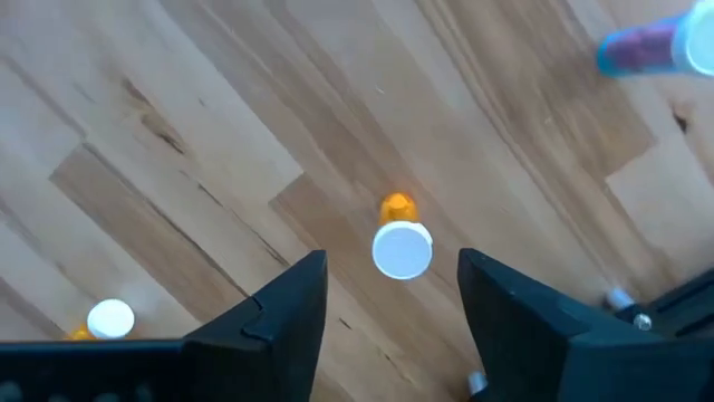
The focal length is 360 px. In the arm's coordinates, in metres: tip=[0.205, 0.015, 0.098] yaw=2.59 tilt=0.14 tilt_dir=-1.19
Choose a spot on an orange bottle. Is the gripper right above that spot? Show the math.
Orange bottle: pixel (401, 239)
Where the gripper would land: (402, 184)
Gap right in the picture ≈ 0.000 m
Gap up in the picture ≈ -0.010 m
Picture right, in the arm's axes = (cos(yaw), sin(yaw)) = (cos(2.59), sin(2.59)) = (-0.852, 0.524)
Picture up, in the arm's axes = (-sin(yaw), cos(yaw)) = (-0.524, -0.852)
Move = gap right × picture right + gap up × picture up = 0.000 × (-0.852, 0.524) + (-0.010) × (-0.524, -0.852) = (0.005, 0.009) m
New position = tip + move = (0.205, 0.015) + (0.005, 0.009) = (0.210, 0.024) m
Length of the move = √(0.005² + 0.009²) = 0.010 m
Lined up (within 0.02 m)? 0.010 < 0.02, so yes
